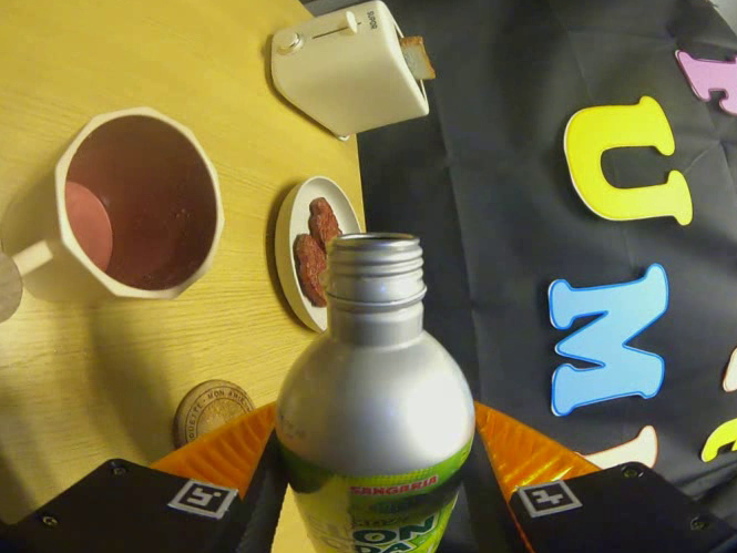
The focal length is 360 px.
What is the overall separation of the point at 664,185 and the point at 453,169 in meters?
0.473

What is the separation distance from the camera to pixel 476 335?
0.687 m

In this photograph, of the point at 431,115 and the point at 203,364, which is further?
the point at 431,115

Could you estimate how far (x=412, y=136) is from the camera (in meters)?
0.698

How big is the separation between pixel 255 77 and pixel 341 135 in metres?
0.195

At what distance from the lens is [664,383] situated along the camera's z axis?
1.878 feet

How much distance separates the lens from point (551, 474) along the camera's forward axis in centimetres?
8.1

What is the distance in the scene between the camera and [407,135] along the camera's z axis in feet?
2.301

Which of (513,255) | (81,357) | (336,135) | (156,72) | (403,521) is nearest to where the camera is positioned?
(403,521)

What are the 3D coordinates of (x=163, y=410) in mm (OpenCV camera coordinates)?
(-137, 104, 200)

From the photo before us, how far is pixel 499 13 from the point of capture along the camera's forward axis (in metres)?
0.620

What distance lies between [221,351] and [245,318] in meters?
0.045

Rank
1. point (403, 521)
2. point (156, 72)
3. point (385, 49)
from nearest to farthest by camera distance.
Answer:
point (403, 521)
point (156, 72)
point (385, 49)

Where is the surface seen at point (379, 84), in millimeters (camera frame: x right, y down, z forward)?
(12, -269, 388)

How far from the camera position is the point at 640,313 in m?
0.589

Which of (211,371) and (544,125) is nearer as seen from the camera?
(211,371)

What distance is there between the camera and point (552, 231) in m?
0.635

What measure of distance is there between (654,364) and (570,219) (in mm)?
413

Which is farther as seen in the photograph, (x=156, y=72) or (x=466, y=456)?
(x=156, y=72)

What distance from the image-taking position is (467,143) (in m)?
0.670

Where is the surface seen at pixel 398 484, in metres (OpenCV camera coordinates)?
(0.008, 0.069, 0.089)

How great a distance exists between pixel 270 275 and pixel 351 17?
0.352m

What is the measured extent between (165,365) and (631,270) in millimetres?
768
